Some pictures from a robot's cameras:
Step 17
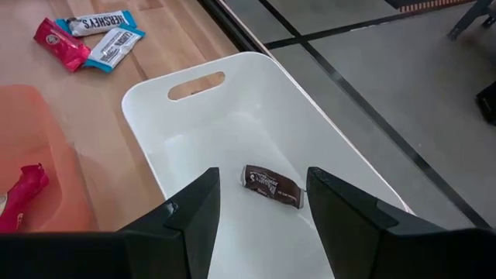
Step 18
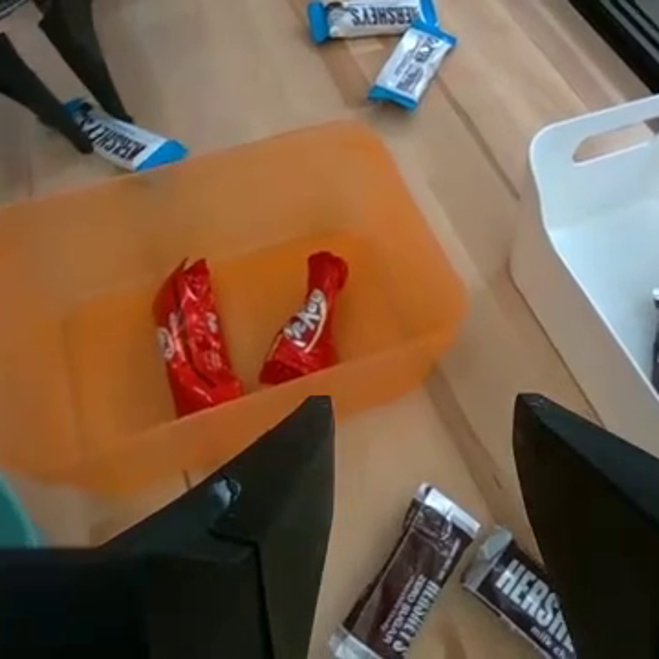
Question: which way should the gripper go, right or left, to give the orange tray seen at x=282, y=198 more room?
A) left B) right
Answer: B) right

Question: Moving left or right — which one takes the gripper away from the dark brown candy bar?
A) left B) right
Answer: B) right

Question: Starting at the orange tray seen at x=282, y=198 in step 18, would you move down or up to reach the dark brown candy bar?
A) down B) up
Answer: A) down

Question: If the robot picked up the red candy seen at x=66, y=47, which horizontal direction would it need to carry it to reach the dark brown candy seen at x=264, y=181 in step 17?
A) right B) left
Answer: A) right

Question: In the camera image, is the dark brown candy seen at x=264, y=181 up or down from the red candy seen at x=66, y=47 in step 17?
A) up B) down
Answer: B) down

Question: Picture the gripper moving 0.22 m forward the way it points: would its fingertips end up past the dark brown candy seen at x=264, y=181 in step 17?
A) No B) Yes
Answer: B) Yes

